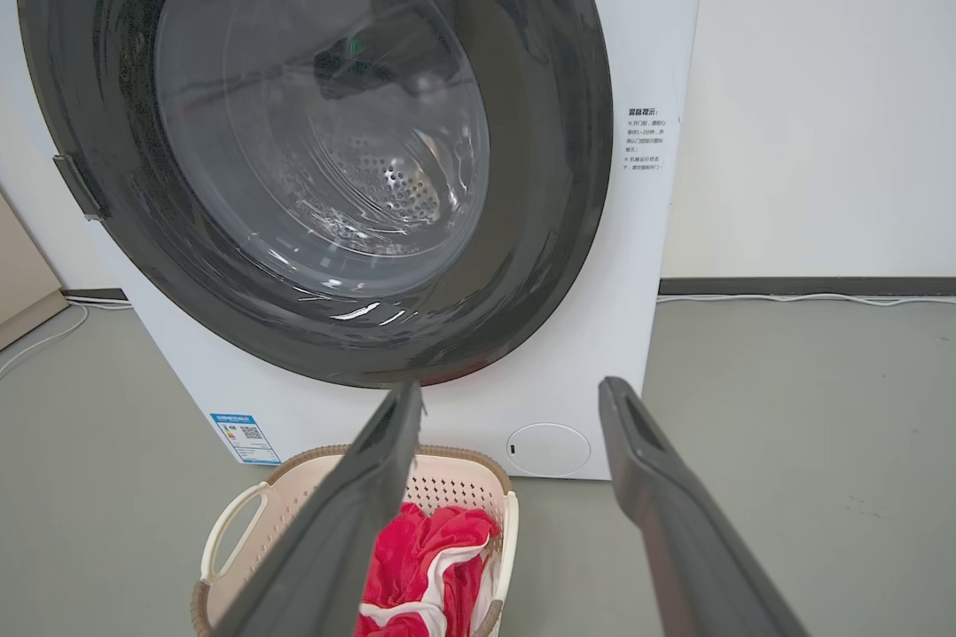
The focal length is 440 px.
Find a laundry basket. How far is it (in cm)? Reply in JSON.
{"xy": [458, 478], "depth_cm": 53.2}
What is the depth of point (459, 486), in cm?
53.8
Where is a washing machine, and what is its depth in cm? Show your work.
Pixel: (367, 172)
Edges: (92, 238), (662, 238)
Size in the image = 662 - 92 = 570 px
Real size: about 60.3 cm
Distance = focal length * real size / size in the image = 440 * 60.3 / 570 = 46.5 cm
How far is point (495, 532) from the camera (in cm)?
49.2
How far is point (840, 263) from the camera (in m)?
1.002
